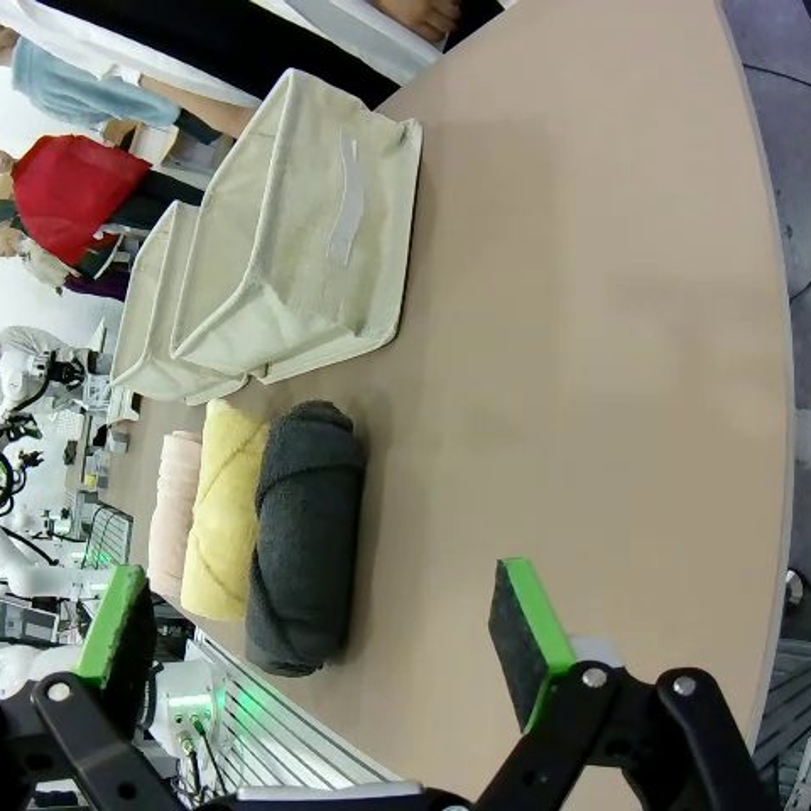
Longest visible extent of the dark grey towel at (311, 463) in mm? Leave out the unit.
213

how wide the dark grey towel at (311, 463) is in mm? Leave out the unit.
74

